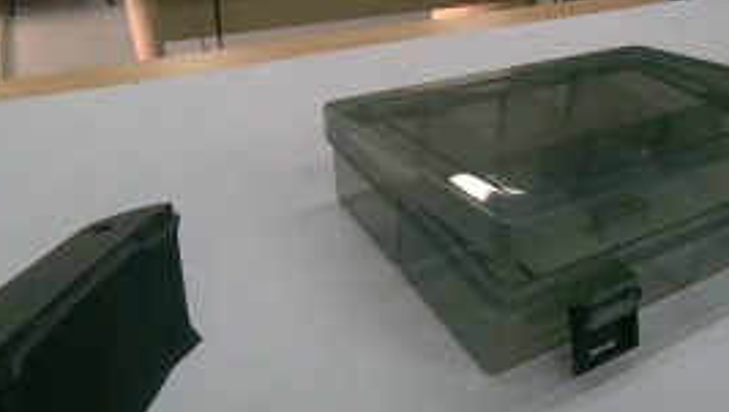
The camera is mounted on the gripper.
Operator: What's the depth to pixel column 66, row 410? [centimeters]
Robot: 7 centimeters
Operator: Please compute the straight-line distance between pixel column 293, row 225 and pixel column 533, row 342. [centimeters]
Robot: 12 centimeters
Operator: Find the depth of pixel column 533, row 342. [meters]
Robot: 0.19 meters
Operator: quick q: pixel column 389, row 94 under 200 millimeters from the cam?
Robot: no
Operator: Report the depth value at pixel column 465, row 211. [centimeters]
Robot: 18 centimeters
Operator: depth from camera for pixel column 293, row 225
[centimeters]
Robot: 27 centimeters
